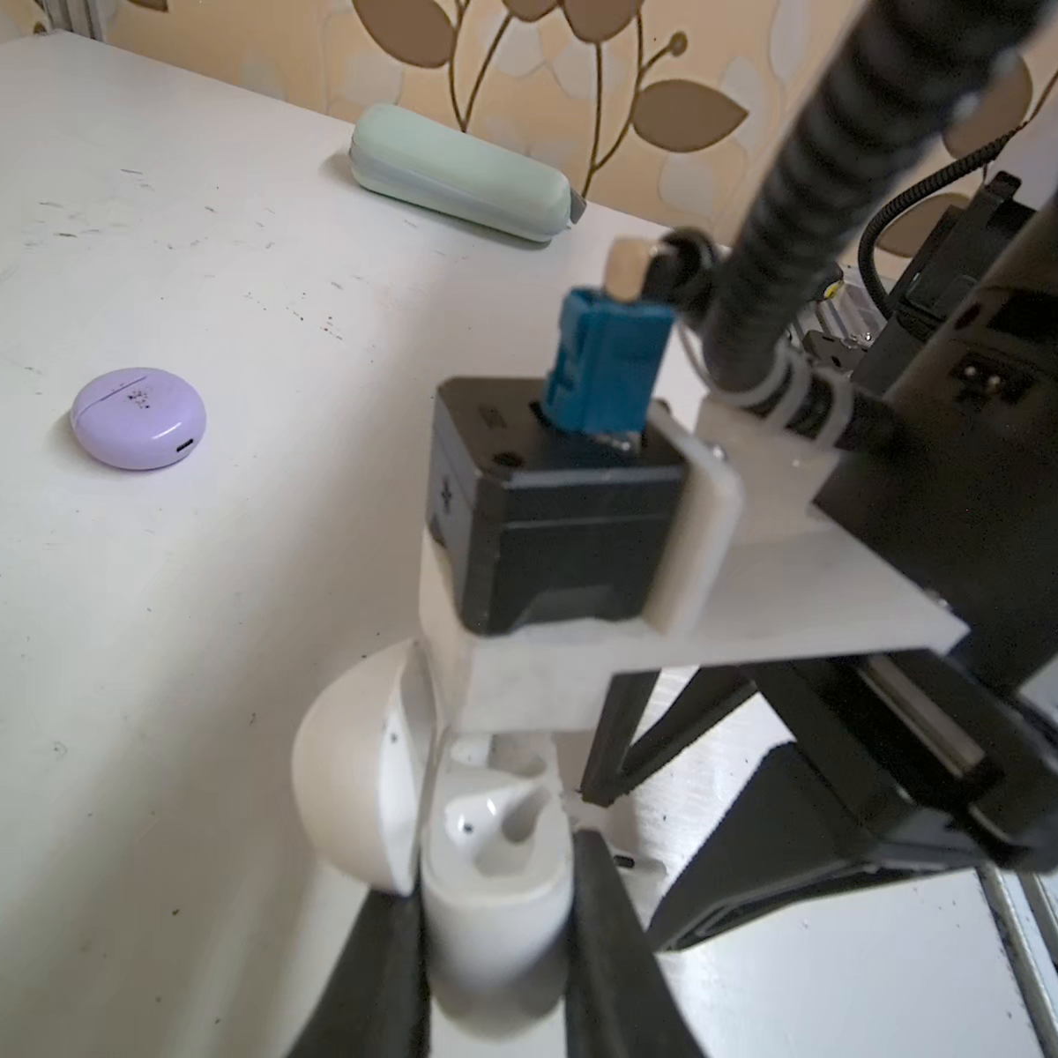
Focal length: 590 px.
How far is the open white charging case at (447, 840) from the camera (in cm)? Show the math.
Physical span ≈ 3.1 cm
Edges: (384, 891), (554, 754)
Span in the image = √((554 − 384)² + (891 − 754)²) = 218 px
Distance = focal length × physical span ÷ span in the image = 590 × 3.1 ÷ 218 = 8.4 cm
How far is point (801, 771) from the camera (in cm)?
11.6
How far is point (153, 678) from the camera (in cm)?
19.7
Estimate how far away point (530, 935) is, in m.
0.071
